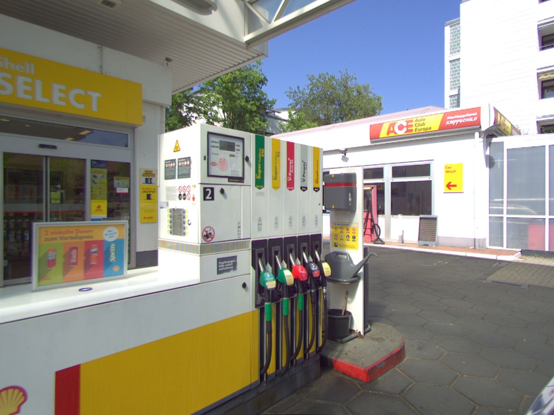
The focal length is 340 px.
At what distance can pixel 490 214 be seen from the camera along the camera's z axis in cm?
1067

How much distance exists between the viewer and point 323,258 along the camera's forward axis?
9256 mm

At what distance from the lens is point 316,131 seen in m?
14.7

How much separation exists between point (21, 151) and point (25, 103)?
0.79 metres

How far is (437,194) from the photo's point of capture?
11.4 m

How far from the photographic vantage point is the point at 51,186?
620 cm

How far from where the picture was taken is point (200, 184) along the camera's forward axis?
84.3 inches

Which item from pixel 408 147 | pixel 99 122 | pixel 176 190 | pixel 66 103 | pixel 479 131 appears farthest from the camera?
pixel 408 147

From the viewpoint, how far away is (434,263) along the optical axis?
8609mm

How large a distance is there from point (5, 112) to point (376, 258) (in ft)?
27.6

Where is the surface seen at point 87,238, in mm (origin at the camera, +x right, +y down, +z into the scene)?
(-1029, 161, 1917)

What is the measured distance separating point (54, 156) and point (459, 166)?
35.6 ft

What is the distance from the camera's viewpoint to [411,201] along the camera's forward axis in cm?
1680

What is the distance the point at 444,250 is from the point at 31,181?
1191cm

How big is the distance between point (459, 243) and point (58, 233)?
11.5m

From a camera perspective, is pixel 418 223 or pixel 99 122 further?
pixel 418 223

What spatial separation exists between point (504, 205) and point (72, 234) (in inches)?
465

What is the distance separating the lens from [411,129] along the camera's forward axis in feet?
38.3

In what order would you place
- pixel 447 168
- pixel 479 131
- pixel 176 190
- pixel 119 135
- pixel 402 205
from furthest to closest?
1. pixel 402 205
2. pixel 447 168
3. pixel 479 131
4. pixel 119 135
5. pixel 176 190

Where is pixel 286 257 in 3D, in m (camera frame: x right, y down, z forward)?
(0.28, 1.35, 9.72)

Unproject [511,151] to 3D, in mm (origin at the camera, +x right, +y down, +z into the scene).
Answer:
(7296, -1655, 10352)

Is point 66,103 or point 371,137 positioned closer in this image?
point 66,103

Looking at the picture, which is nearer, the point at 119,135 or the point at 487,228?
the point at 119,135
